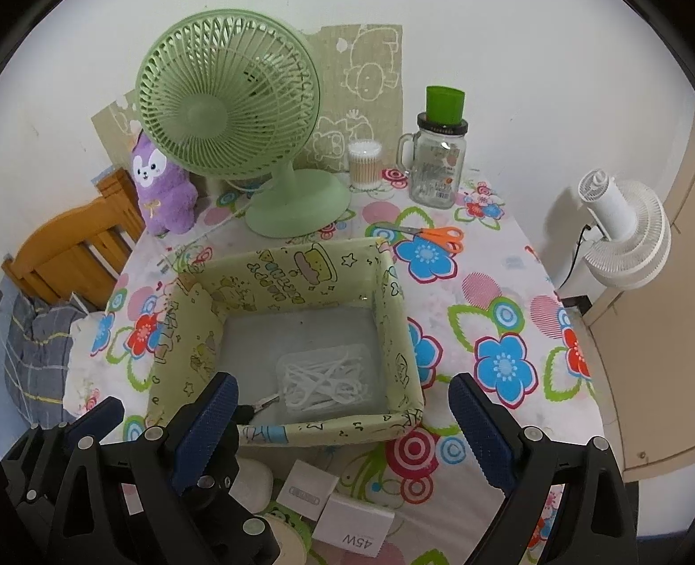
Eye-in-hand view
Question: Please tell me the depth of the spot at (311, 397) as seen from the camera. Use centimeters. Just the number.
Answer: 22.1

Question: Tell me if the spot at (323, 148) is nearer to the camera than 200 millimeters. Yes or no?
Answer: no

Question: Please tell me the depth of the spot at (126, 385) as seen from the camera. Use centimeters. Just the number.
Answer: 25.8

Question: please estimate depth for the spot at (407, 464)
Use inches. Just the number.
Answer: 7.9

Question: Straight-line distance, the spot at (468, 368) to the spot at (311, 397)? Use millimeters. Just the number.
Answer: 160

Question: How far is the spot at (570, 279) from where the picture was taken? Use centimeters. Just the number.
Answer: 88.7

